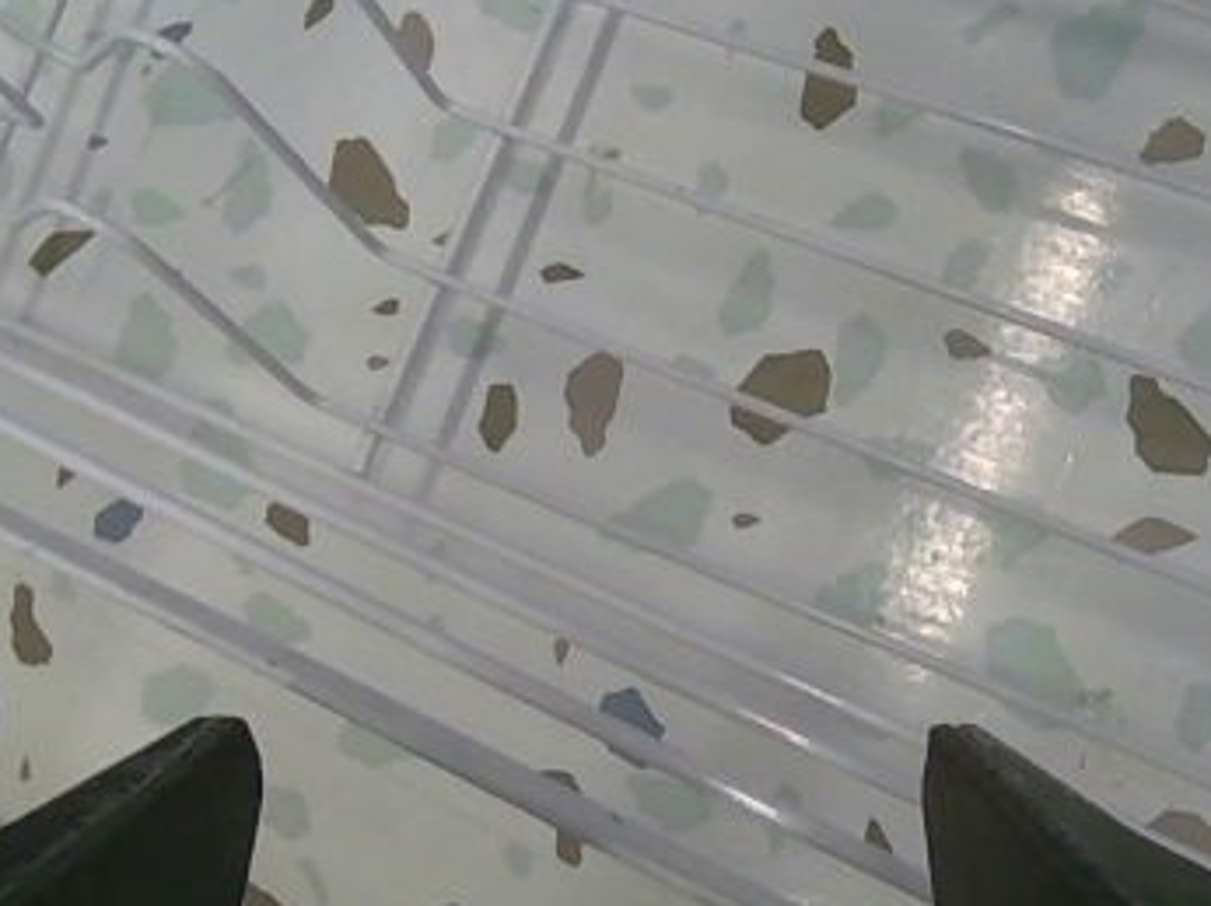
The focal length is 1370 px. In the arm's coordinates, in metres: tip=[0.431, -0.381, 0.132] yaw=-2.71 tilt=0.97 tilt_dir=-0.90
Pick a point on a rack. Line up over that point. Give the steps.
Rack: at (862, 369)
Going straight down, the gripper lands at: (808, 710)
Error right in the picture ≈ 0.010 m
Error up in the picture ≈ 0.065 m
Picture right, in the arm's axes = (cos(yaw), sin(yaw)) = (cos(-2.71), sin(-2.71)) = (-0.908, -0.418)
Picture up, in the arm's axes = (-sin(yaw), cos(yaw)) = (0.418, -0.908)
Move = error right × picture right + error up × picture up = 0.010 × (-0.908, -0.418) + 0.065 × (0.418, -0.908) = (0.018, -0.063) m
Goal = tip + move = (0.431, -0.381) + (0.018, -0.063) = (0.449, -0.444) m
Length of the move = √(0.018² + (-0.063)²) = 0.066 m
Already lined up (within 0.02 m)? 0.066 ≥ 0.02, so no
